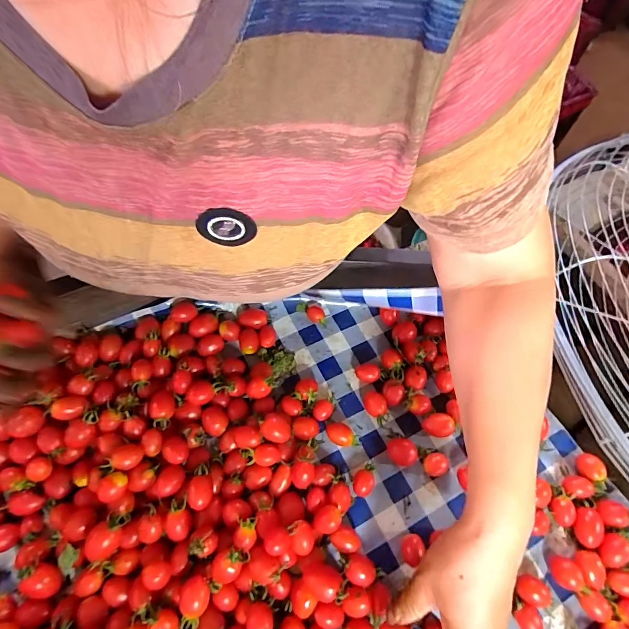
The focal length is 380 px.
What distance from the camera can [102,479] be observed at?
34.4 cm

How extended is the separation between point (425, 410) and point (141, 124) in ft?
1.256

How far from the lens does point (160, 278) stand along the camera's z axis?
286mm

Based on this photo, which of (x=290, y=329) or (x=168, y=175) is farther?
(x=290, y=329)

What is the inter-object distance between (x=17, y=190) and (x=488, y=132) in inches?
10.88

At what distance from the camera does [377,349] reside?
1.567 feet

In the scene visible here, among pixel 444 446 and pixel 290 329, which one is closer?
pixel 444 446

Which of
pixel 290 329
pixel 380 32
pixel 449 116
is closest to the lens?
pixel 380 32

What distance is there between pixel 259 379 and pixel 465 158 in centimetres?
29.7

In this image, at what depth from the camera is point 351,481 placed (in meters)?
0.404

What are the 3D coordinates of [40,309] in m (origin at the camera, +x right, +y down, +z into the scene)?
(-0.215, -0.004, 0.300)

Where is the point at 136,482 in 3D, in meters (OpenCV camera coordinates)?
(-0.166, 0.157, 0.356)

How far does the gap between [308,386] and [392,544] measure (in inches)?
6.98

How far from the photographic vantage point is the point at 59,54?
18.1 cm

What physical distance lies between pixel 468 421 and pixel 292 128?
0.803ft

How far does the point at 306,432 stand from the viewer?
41.1 centimetres

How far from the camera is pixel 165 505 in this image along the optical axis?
1.170 ft

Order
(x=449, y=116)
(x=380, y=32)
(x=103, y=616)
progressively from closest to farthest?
(x=380, y=32)
(x=449, y=116)
(x=103, y=616)

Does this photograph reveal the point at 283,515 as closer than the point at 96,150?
No

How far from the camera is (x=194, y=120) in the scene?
191mm

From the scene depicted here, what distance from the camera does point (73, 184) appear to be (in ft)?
0.747

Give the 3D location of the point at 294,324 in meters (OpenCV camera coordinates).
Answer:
(-0.025, 0.012, 0.484)

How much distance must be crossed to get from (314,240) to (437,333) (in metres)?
0.285
